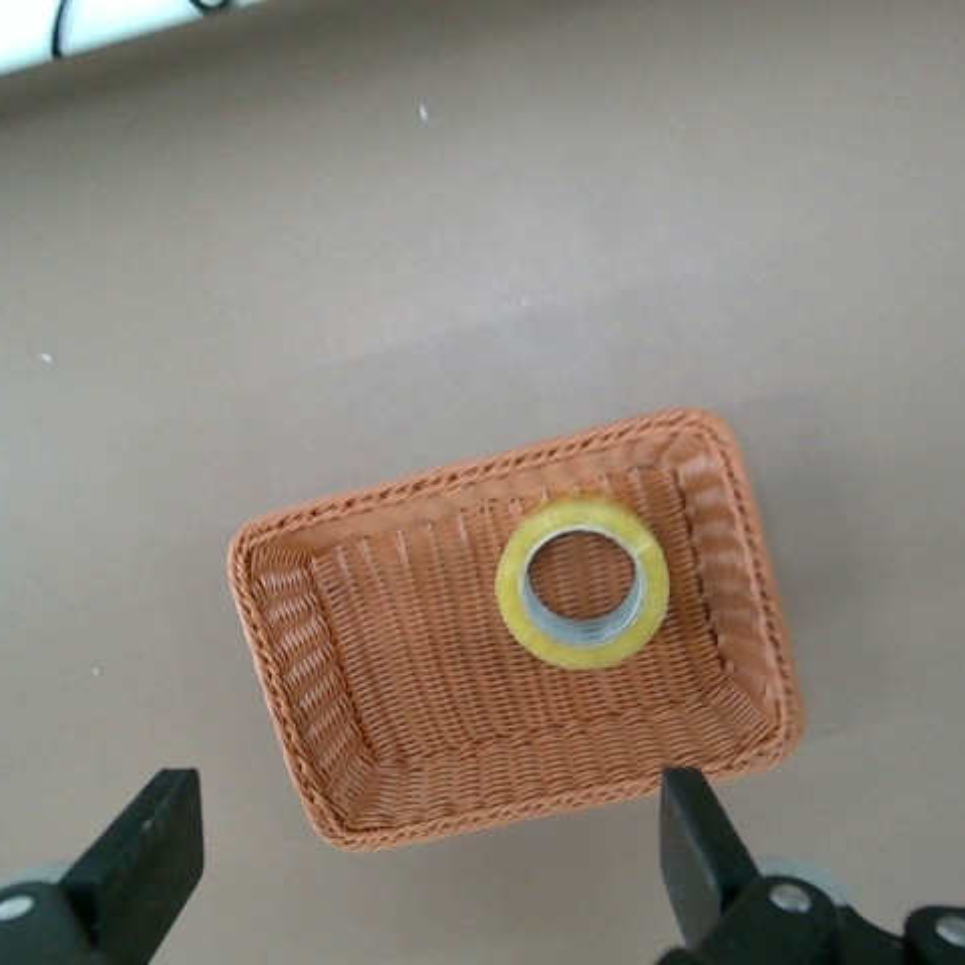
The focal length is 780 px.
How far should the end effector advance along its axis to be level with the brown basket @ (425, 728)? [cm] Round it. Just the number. 41
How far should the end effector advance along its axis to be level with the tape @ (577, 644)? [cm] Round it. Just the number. 35
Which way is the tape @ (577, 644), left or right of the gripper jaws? right
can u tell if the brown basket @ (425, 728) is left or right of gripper left
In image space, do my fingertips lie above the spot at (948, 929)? yes
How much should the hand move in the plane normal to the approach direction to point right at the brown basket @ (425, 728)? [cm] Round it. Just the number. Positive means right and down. [-3, 15]
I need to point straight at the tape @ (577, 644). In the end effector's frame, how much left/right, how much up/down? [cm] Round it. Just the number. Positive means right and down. [7, 7]
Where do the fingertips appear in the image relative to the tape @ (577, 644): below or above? below
